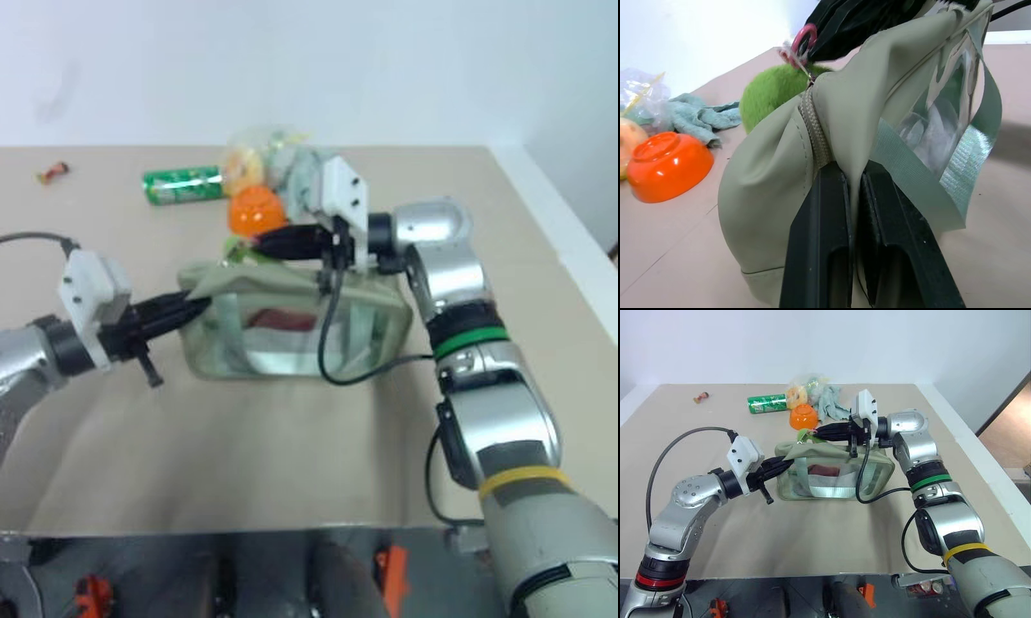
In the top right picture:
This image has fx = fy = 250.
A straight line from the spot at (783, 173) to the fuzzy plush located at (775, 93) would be fifty-seven millimetres long.
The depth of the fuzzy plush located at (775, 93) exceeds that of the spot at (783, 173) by forty millimetres.
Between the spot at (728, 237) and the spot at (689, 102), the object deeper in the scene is the spot at (689, 102).
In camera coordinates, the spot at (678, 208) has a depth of three hundred one millimetres.
